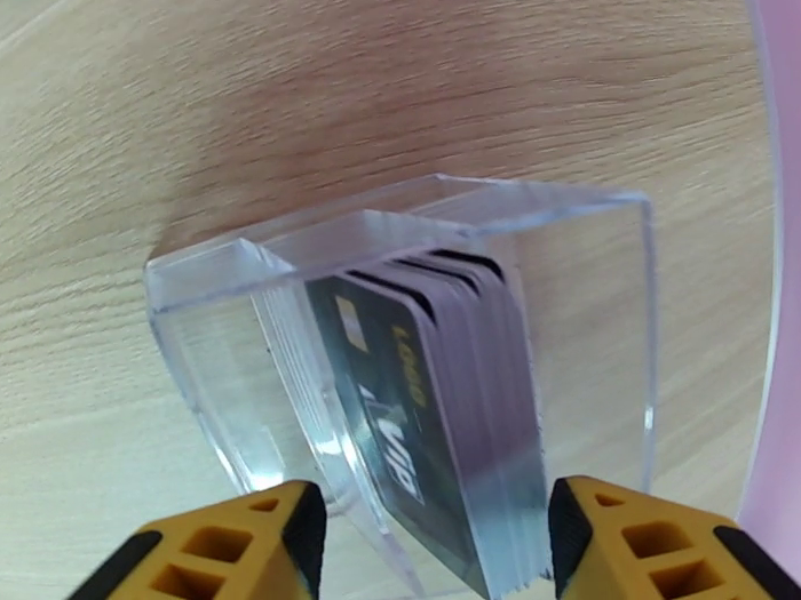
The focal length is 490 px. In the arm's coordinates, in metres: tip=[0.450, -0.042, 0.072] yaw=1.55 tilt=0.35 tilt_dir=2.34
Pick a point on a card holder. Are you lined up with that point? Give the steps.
Card holder: pixel (232, 319)
Spot straight below the gripper: (442, 503)
Error right in the picture ≈ -0.046 m
Error up in the picture ≈ 0.023 m
Picture right, in the arm's axes = (cos(yaw), sin(yaw)) = (cos(1.55), sin(1.55)) = (0.021, 1.000)
Picture up, in the arm's axes = (-sin(yaw), cos(yaw)) = (-1.000, 0.021)
Move = error right × picture right + error up × picture up = -0.046 × (0.021, 1.000) + 0.023 × (-1.000, 0.021) = (-0.024, -0.046) m
Goal = tip + move = (0.450, -0.042) + (-0.024, -0.046) = (0.426, -0.088) m
Distance to move = √((-0.024)² + (-0.046)²) = 0.052 m
Lined up (within 0.02 m)? 0.052 ≥ 0.02, so no
